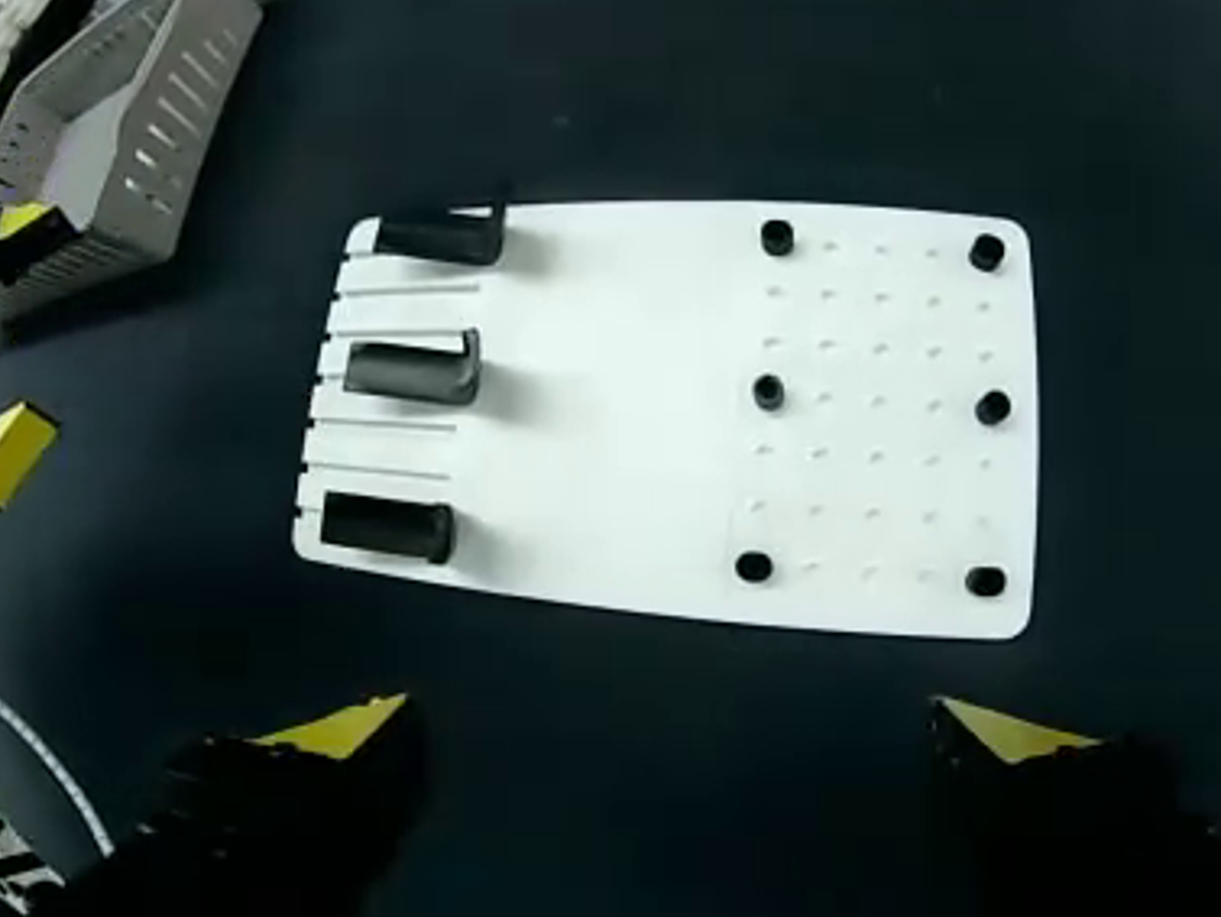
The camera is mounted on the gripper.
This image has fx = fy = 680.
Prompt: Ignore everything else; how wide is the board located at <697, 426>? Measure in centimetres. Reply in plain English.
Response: Side to side, the width of the board located at <697, 426> is about 15.8 centimetres.

